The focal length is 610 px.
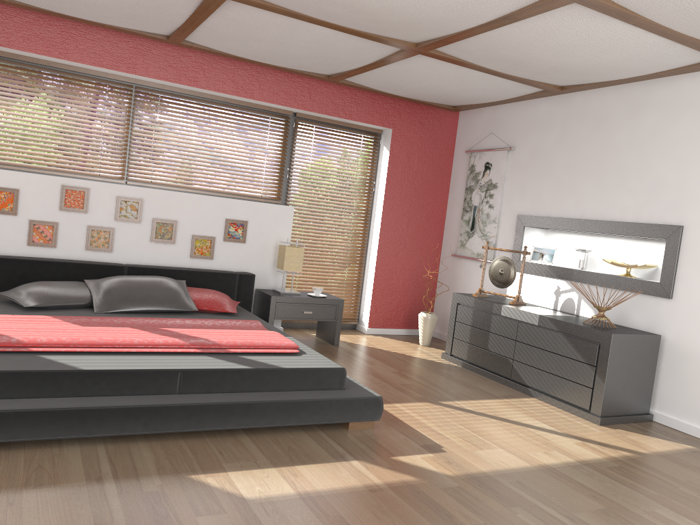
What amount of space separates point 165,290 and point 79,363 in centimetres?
157

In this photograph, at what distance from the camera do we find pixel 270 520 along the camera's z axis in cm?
223

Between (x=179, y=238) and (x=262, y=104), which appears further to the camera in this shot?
(x=262, y=104)

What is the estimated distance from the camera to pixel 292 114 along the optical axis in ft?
18.9

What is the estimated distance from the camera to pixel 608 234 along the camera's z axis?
494 centimetres

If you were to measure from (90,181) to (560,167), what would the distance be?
152 inches

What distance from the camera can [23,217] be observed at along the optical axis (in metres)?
4.60

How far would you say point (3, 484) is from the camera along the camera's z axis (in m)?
2.26

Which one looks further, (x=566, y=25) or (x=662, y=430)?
(x=662, y=430)

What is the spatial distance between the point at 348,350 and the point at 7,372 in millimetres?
3112

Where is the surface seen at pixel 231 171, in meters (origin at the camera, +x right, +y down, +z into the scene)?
(-1.09, -0.84, 5.59)

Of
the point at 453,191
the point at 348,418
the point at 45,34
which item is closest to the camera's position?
the point at 348,418

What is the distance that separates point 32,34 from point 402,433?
13.1ft

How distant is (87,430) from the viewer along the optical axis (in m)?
2.65

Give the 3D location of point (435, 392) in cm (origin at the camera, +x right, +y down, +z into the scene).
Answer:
(60, 92, 430)

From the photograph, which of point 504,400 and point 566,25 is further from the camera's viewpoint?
point 504,400

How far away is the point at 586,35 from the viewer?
3487 mm

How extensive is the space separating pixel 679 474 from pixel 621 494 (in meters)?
0.61

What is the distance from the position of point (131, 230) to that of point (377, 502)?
3.37m

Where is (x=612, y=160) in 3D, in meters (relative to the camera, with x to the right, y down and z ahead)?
(2.04, -0.79, 4.71)

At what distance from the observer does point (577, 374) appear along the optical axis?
4162 millimetres

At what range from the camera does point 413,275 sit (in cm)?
644

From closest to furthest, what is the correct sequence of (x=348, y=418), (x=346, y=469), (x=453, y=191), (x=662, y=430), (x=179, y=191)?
(x=346, y=469) < (x=348, y=418) < (x=662, y=430) < (x=179, y=191) < (x=453, y=191)
